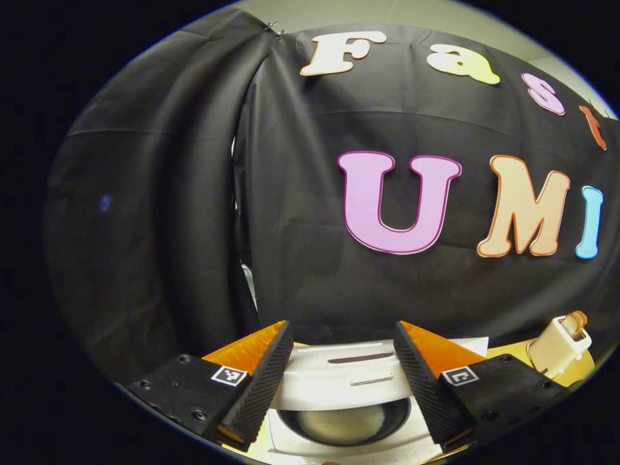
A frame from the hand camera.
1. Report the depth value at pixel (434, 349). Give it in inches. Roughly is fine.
3
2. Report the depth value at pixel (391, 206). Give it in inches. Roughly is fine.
21
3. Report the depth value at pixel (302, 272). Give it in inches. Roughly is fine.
25
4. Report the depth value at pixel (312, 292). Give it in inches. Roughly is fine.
26
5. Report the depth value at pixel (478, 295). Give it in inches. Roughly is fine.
18
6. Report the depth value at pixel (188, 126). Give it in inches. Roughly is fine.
15
